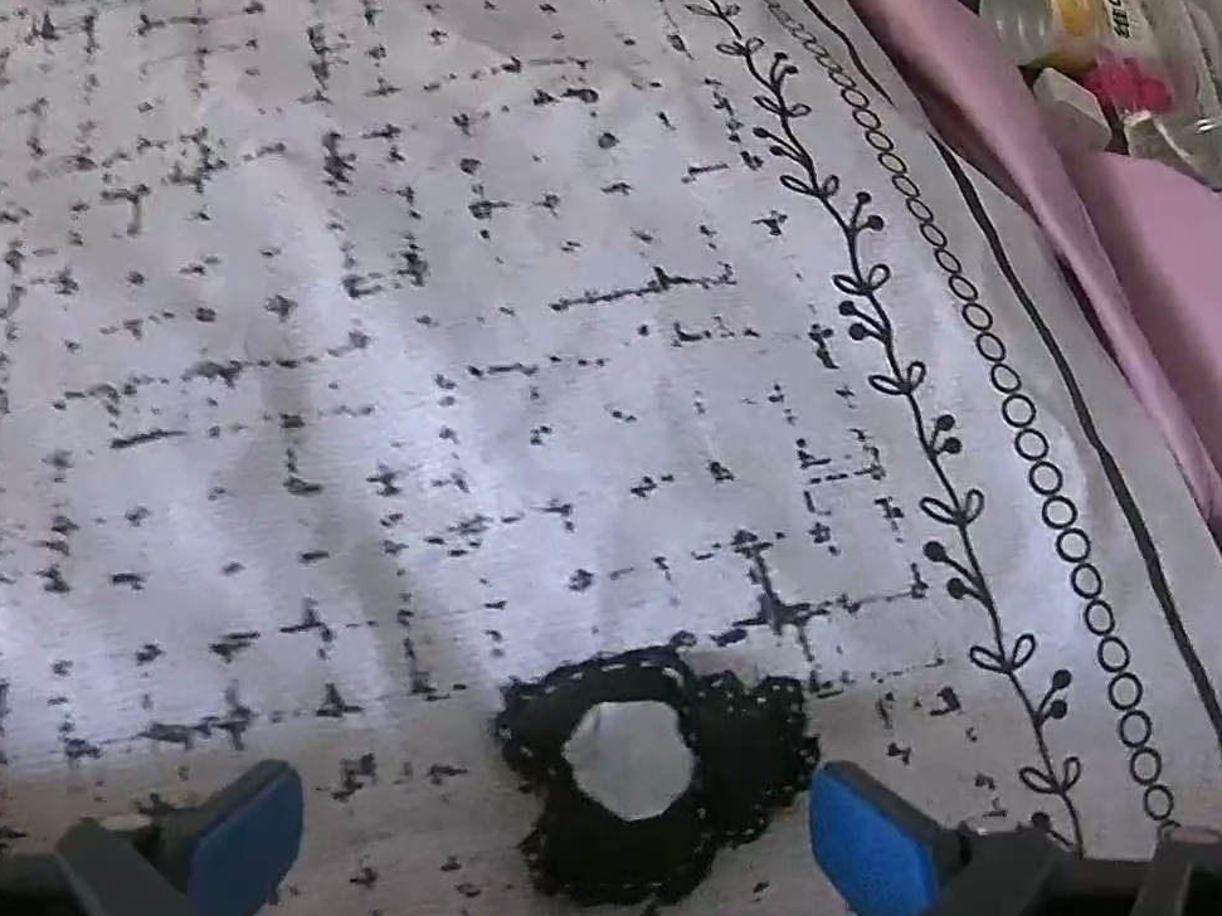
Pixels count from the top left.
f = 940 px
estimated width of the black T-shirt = Not in the image
black scrunchie (x, y) = (658, 778)
